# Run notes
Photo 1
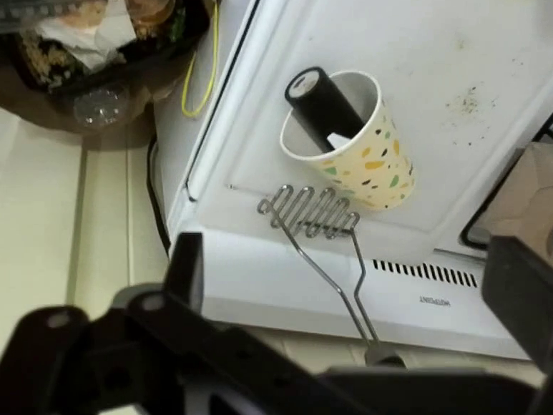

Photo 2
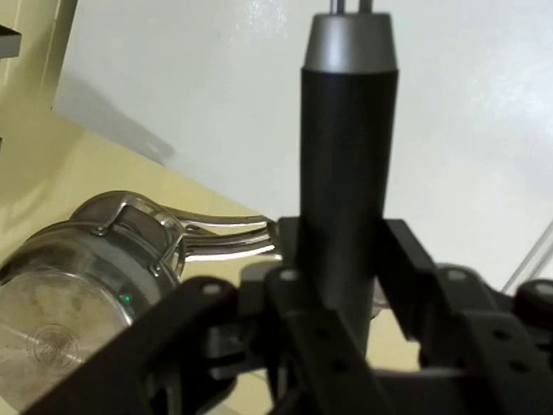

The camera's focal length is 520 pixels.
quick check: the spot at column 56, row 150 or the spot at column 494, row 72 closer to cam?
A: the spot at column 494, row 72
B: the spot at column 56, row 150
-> A
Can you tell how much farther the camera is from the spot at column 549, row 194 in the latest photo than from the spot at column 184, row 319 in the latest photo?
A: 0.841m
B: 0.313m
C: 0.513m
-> C
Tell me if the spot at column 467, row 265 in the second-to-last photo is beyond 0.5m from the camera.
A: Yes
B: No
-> A
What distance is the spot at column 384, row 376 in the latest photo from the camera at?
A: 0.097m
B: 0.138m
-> A
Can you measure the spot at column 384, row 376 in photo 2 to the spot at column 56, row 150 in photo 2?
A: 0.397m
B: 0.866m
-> B
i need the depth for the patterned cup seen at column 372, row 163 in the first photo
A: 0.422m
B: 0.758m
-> A
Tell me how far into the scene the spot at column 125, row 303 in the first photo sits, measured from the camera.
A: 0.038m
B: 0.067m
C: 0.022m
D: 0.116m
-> D
